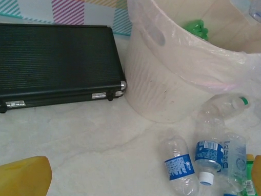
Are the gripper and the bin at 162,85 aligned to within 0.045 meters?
no
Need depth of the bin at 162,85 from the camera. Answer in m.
The depth is 0.376 meters.
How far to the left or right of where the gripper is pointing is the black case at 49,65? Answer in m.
Best guess: 0.222 meters left.
